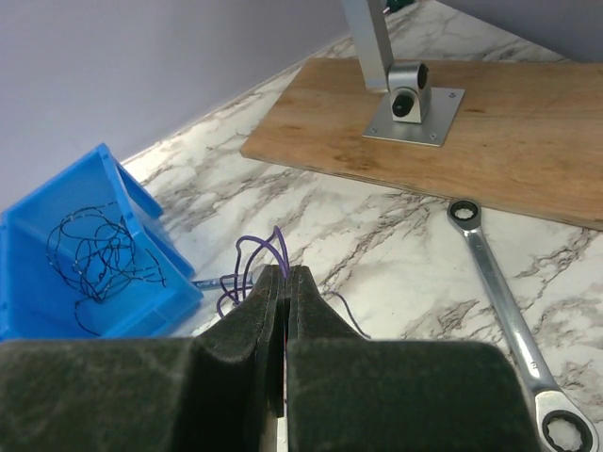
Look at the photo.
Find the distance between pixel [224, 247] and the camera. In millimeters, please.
around 456mm
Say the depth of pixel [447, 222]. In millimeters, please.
around 379mm
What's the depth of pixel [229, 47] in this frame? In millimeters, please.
around 600mm
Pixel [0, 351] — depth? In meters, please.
around 0.03m
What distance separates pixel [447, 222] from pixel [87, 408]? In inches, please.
around 15in
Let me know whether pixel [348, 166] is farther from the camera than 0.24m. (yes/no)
yes
